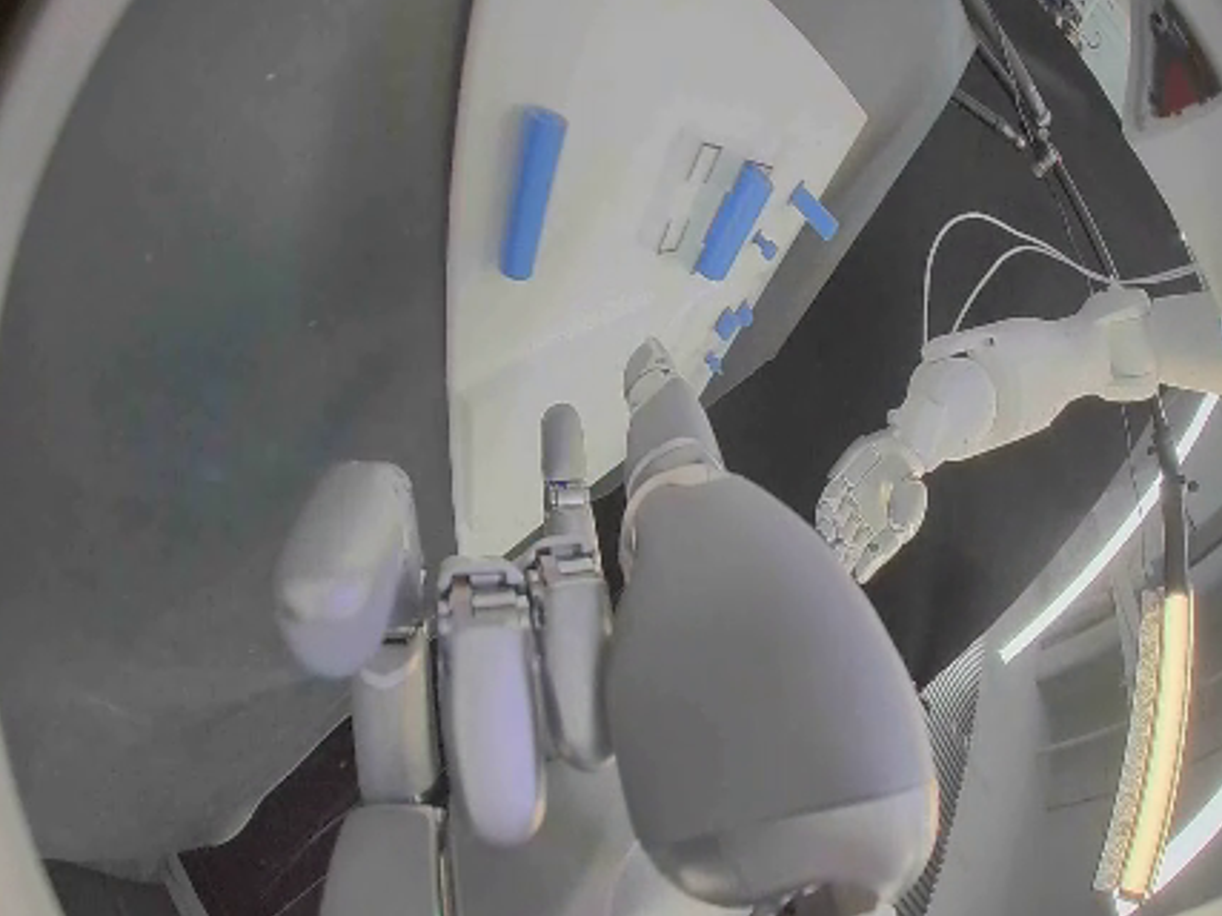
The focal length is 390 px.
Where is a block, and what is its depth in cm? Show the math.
Location: (734, 221)
Opposite edges: (704, 275), (764, 168)
Apparent size = √((764 − 704)² + (275 − 168)²) = 123 px
True size ≈ 6.1 cm
Depth = focal length × true size / apparent size = 390 × 6.1 / 123 = 19.3 cm
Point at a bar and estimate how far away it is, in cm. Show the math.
Location: (533, 193)
Opposite edges: (519, 280), (546, 110)
Apparent size = √((546 − 519)² + (280 − 110)²) = 172 px
True size ≈ 4.9 cm
Depth = focal length × true size / apparent size = 390 × 4.9 / 172 = 11.1 cm
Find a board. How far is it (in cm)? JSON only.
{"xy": [633, 90], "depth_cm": 11.2}
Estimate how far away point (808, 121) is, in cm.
20.2
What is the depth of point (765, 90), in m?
0.154
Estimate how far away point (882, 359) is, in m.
0.734
